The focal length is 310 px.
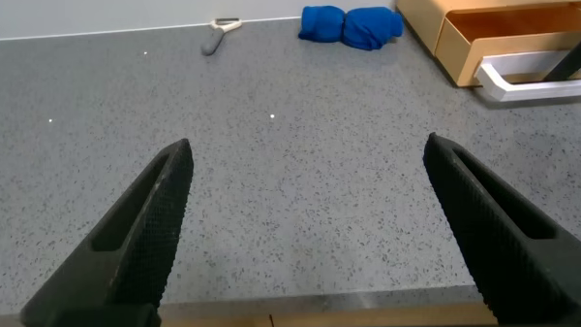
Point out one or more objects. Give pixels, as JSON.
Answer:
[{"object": "drawer", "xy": [507, 30]}]

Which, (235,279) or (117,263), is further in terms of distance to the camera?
(235,279)

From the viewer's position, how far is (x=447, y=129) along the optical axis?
1.259 feet

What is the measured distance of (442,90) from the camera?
441 millimetres

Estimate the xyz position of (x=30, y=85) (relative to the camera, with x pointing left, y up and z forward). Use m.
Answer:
(0.421, 0.125, 0.490)

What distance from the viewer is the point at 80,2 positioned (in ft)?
1.865

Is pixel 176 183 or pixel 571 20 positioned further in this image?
pixel 571 20

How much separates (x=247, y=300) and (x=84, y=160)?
0.266 m

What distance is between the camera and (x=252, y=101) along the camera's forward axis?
1.436 ft

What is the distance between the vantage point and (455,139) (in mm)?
373

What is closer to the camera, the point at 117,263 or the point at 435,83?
the point at 117,263

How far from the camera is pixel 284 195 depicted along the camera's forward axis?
1.055 feet

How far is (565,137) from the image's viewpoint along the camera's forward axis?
36.9 cm

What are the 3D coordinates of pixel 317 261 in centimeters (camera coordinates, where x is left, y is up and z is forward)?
(-2.3, -8.4, 27.2)

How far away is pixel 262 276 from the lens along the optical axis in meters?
0.264

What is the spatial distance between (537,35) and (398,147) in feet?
0.792

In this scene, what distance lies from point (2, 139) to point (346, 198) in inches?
17.70

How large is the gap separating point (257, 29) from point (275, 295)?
50.5cm
